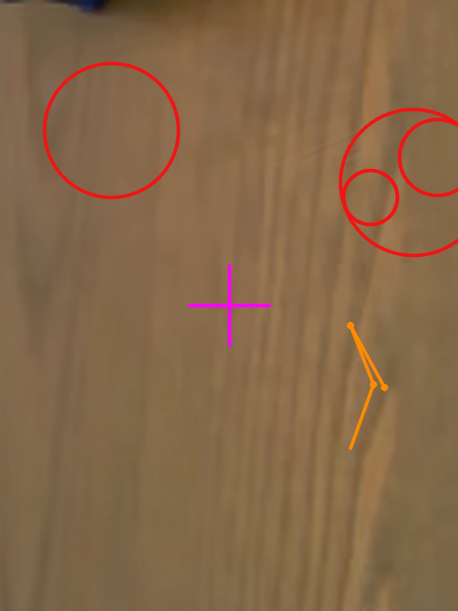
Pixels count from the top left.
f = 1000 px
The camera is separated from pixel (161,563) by 0.434m.
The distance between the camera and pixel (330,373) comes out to 0.356m.
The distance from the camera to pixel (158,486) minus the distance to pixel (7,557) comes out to -0.113m.
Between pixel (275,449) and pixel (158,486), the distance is 0.079m.
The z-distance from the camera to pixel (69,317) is 0.502m.
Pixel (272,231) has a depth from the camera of 0.380m.
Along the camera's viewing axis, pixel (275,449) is 0.378m out.
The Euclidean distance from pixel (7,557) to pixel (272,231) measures 0.272m.
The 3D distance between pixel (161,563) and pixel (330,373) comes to 0.132m.
